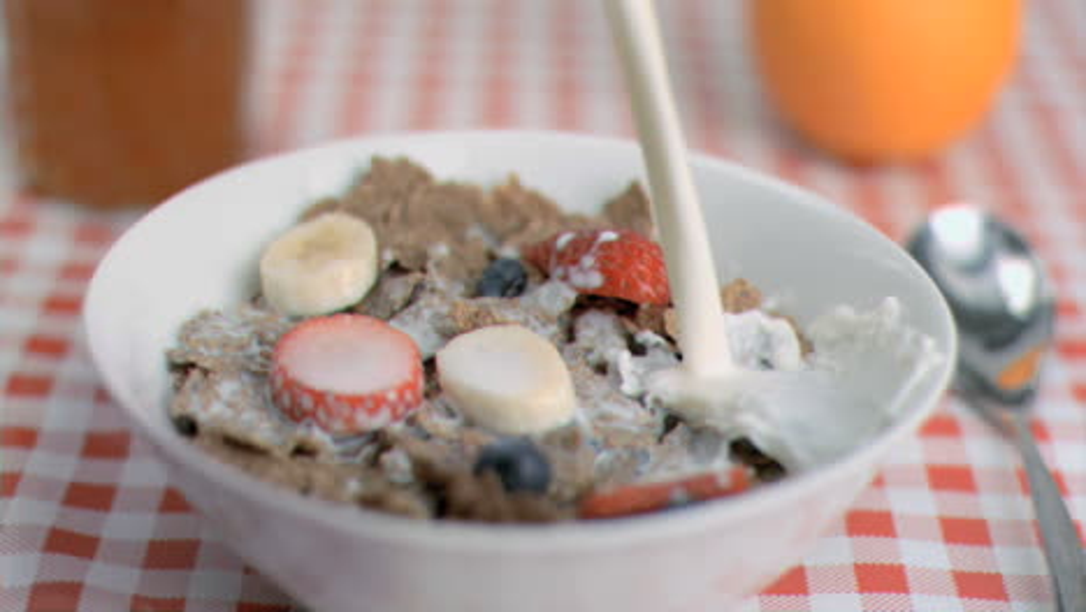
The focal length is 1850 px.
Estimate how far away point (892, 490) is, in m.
0.439
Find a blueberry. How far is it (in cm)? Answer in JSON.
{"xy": [516, 464], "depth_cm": 34.3}
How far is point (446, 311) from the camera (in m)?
0.405
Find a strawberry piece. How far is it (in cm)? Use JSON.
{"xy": [662, 494], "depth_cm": 34.5}
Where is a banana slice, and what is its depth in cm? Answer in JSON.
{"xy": [507, 379], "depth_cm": 37.1}
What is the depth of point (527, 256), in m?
0.431
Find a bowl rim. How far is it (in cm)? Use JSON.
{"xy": [530, 534], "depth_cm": 30.9}
